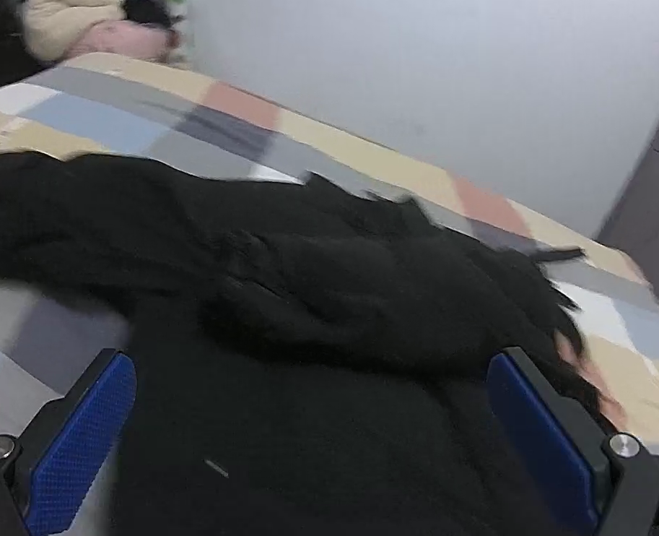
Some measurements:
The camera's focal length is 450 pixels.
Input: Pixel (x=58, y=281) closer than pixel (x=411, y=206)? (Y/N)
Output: Y
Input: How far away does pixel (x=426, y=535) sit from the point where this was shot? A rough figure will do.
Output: around 11 inches
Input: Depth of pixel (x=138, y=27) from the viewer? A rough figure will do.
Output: around 59 inches
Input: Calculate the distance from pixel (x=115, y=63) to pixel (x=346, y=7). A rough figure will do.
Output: around 44 inches
